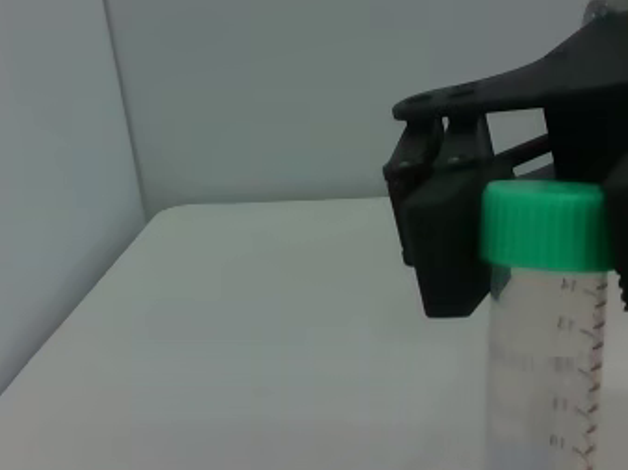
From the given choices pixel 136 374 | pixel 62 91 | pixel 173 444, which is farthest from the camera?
pixel 62 91

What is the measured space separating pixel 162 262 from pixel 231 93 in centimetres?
15.3

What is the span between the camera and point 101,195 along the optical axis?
0.85 metres

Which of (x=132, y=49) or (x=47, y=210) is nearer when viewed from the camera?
(x=47, y=210)

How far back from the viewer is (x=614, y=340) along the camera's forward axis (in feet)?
2.17

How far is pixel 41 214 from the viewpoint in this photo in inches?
29.38

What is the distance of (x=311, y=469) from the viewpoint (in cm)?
57.1

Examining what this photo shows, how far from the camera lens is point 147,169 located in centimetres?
92.8

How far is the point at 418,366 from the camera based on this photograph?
656 mm

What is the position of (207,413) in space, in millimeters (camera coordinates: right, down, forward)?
(-59, 99, 629)

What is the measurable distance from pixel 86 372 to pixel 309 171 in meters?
0.30

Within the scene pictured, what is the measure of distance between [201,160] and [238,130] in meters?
0.04

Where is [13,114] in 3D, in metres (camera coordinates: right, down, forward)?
(-0.191, -0.077, 0.710)

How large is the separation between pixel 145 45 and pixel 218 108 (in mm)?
76

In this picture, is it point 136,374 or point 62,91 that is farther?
point 62,91

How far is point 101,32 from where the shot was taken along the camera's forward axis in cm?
85.7

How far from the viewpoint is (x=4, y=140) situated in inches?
27.34

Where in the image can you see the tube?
(549, 404)
